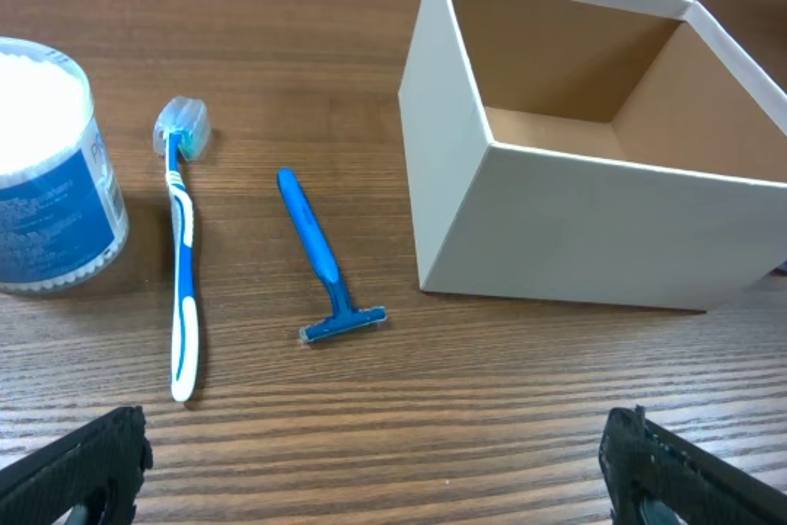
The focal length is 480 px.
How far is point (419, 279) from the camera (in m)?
0.264
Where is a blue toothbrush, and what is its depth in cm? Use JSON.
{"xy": [182, 126], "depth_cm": 27.7}
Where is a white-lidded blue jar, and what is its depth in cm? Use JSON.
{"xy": [15, 190], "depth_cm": 17.2}
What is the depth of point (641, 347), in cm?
26.5
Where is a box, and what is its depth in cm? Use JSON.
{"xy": [627, 172], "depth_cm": 20.0}
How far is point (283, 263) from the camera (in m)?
0.256
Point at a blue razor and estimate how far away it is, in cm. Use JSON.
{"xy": [349, 318], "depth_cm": 23.2}
